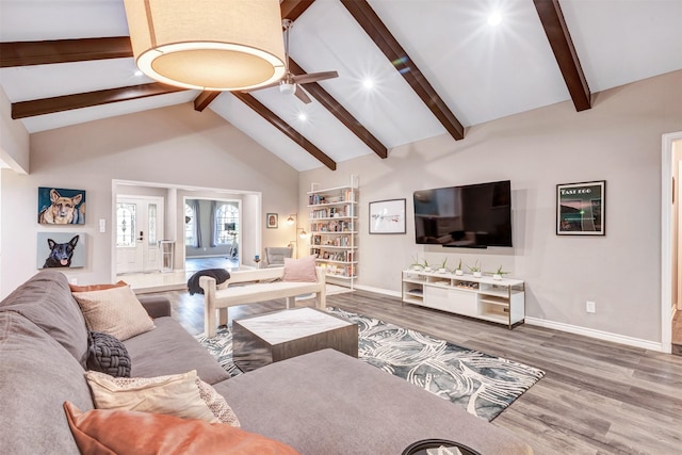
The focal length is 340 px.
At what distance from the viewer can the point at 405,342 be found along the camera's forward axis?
11.9 feet

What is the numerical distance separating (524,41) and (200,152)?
5.85 metres

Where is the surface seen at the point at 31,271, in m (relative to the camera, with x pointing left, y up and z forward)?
(4.82, -0.68, 5.27)

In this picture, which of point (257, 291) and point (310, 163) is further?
point (310, 163)

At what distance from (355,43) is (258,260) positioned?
183 inches

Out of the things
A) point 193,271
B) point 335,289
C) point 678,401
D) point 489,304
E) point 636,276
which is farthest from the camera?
point 193,271

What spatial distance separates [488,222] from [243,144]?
5.38 m

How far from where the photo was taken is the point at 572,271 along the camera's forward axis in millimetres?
3957

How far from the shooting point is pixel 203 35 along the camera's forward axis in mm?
1030

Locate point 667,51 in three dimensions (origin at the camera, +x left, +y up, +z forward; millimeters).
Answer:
(-3045, 1639, 3158)

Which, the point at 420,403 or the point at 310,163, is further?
the point at 310,163

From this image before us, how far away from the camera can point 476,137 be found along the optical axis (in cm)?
488

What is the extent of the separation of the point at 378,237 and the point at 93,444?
5813 millimetres

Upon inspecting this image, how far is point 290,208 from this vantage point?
8.27 m

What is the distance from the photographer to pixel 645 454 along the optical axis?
1.90m

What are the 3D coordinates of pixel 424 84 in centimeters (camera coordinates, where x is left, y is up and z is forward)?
(-108, 185, 439)

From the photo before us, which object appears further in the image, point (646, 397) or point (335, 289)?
point (335, 289)

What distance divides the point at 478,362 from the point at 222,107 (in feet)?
20.9

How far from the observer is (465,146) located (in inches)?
197

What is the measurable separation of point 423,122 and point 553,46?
2.14 meters

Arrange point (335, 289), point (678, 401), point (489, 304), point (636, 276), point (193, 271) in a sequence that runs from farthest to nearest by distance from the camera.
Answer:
point (193, 271) > point (335, 289) > point (489, 304) > point (636, 276) > point (678, 401)

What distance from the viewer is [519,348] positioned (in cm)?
345

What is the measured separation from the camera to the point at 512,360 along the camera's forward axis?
3139 millimetres
